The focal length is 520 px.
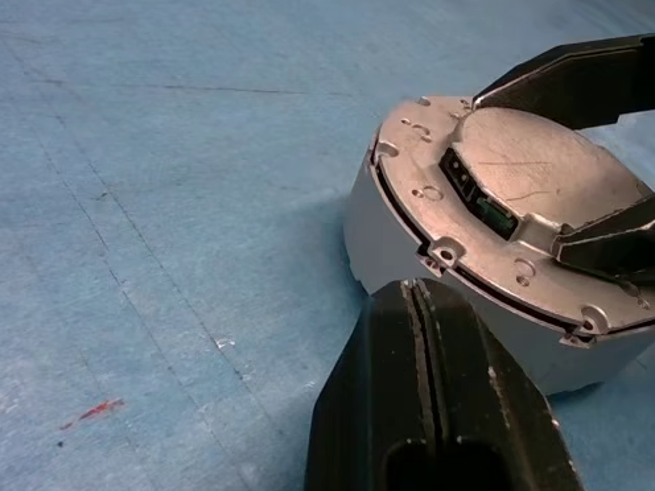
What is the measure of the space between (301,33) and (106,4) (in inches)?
3.33

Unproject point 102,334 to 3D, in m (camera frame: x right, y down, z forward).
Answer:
(-0.047, 0.019, 0.112)

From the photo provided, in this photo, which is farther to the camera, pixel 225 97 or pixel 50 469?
pixel 225 97

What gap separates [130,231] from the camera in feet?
0.433

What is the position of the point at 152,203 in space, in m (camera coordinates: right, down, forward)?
(-0.046, -0.011, 0.141)

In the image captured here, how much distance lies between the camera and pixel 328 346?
0.128 meters

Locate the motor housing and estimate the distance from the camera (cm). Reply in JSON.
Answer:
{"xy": [394, 231], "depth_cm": 12.1}

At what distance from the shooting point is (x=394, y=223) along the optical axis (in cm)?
12.0

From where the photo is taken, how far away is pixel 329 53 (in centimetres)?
23.9

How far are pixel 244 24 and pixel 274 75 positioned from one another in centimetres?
4.1

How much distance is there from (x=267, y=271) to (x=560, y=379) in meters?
0.076

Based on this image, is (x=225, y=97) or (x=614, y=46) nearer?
(x=614, y=46)

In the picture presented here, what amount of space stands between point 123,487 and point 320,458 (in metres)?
0.047

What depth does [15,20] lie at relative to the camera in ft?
0.579

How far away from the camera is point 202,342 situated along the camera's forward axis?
118 millimetres

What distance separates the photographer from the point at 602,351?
0.112 m

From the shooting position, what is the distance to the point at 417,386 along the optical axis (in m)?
0.067

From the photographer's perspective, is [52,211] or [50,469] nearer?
[50,469]
